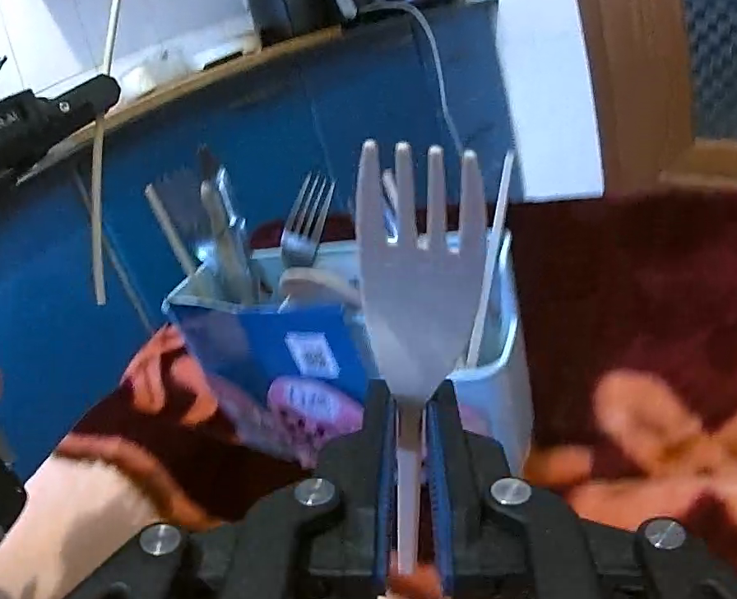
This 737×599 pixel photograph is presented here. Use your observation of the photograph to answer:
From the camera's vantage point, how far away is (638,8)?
101.7cm

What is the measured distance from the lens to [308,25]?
3.609ft

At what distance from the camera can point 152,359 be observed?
1.470ft

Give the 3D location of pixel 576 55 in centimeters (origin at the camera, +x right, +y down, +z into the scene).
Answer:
(59.4, -70.2, 124.5)

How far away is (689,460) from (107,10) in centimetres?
142.5

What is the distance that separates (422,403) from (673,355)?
0.233 m

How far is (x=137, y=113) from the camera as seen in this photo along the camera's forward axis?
68.6 centimetres

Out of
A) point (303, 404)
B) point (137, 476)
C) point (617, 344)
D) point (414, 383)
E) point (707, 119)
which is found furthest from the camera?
point (707, 119)

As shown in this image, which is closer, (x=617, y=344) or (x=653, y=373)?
(x=653, y=373)

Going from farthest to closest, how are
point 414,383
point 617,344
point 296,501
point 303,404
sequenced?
1. point 617,344
2. point 303,404
3. point 414,383
4. point 296,501

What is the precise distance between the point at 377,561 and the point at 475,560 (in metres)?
0.015

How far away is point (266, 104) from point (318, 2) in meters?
0.436

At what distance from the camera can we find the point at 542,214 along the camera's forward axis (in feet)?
1.523

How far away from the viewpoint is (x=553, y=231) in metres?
0.431

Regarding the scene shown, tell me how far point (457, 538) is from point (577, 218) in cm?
42.2

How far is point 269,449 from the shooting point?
30.7 centimetres

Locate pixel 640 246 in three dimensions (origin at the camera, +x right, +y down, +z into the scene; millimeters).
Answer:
(223, -41, 371)

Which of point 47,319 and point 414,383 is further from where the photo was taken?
point 47,319

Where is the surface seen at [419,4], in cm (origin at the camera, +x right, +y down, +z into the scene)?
(12.8, -80.9, 121.4)

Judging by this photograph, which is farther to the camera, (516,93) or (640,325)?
(516,93)

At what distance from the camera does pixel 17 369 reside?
2.100 feet

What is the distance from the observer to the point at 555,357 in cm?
30.4

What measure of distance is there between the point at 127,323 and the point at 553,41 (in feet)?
4.339
